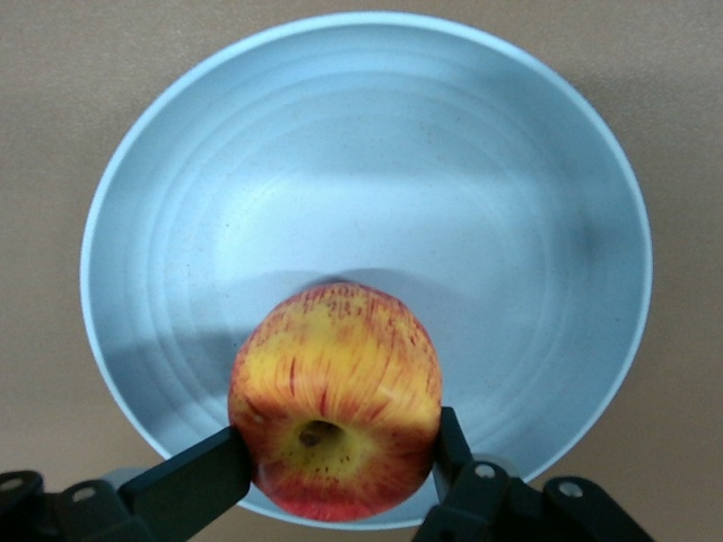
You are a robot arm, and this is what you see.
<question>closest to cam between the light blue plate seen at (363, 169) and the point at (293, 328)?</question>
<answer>point at (293, 328)</answer>
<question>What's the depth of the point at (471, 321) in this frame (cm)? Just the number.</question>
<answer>17.8</answer>
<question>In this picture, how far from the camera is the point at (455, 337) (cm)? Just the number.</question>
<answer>18.1</answer>
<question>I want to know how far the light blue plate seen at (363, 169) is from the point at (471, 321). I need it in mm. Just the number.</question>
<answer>75</answer>
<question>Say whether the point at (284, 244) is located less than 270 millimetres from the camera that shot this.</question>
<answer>Yes.</answer>
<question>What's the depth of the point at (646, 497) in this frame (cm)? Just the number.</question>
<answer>22.6</answer>
